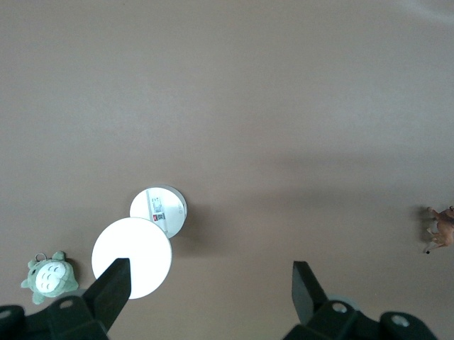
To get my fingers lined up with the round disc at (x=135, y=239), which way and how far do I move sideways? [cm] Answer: left 13.0
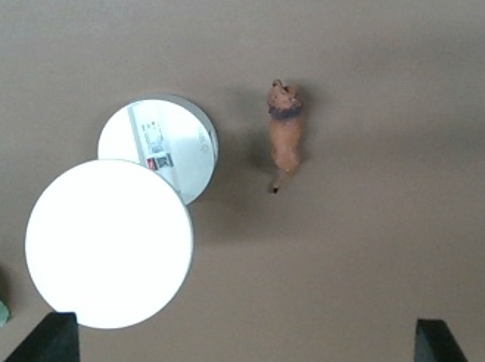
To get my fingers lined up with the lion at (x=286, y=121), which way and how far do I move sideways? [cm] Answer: right 1.3
